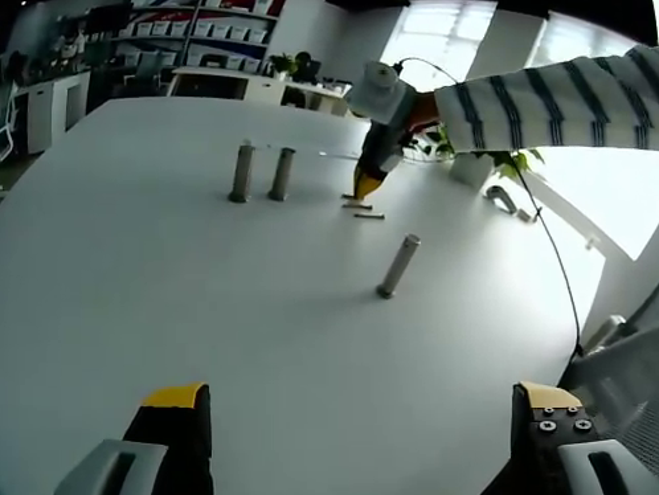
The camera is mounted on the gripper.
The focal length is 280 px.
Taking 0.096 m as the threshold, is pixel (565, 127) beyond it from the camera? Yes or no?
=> yes
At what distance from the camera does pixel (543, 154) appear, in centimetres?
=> 182.9
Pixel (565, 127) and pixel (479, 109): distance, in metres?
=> 0.112
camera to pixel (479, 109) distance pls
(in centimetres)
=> 27.1
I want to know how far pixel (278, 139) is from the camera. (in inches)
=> 23.0
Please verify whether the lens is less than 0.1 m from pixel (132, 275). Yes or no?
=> no
